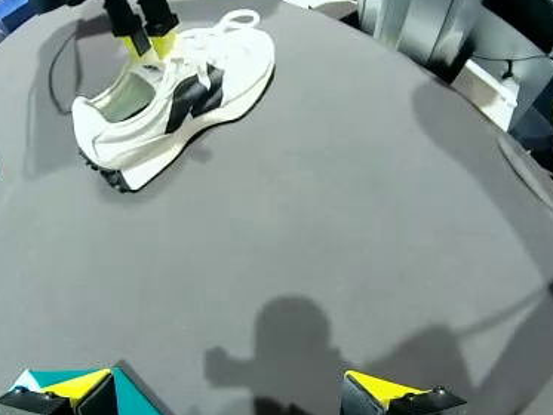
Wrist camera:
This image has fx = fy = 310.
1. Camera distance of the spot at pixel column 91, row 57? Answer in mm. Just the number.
474
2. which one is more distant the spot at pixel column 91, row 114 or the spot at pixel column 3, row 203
spot at pixel column 3, row 203
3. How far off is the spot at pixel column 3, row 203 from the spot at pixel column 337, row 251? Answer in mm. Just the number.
472
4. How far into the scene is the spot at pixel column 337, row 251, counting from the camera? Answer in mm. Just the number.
319
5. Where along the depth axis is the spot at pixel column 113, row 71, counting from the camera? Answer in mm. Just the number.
447
